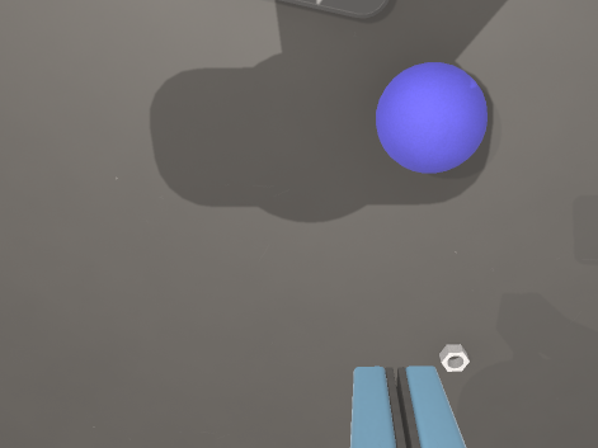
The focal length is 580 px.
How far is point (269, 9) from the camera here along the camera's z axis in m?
0.23

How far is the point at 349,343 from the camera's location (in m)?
0.31

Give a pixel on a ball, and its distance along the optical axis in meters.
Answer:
[432,117], 0.205 meters

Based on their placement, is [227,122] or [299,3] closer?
[299,3]

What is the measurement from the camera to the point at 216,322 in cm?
30.3

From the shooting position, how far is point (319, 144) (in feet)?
0.84

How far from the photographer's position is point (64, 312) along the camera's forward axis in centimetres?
30.3

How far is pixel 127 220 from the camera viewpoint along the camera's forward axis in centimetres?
27.6

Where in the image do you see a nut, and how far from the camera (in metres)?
[457, 362], 0.307 metres

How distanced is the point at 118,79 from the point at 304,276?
12.4 cm

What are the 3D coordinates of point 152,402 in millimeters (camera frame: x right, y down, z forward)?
(-83, 102, 331)

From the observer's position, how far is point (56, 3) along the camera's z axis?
23.1 centimetres

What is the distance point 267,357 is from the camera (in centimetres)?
31.3

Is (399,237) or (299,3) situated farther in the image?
(399,237)

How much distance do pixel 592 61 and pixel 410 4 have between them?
3.12 inches

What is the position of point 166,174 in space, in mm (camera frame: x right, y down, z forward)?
(-60, -22, 264)

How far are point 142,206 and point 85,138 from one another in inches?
1.53

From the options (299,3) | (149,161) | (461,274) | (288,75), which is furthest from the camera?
(461,274)

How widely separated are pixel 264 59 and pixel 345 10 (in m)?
0.04
